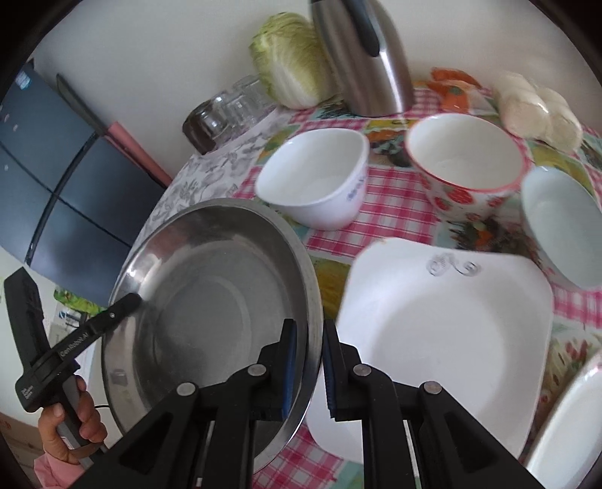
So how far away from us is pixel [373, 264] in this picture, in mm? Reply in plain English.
Pixel [373, 264] sits about 173 mm away.

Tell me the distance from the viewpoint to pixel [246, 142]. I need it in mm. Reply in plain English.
Close to 436 mm.

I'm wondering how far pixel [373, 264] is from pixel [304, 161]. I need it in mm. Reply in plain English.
About 158 mm, straight-line.

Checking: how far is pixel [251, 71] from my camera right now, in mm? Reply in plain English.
Approximately 465 mm.

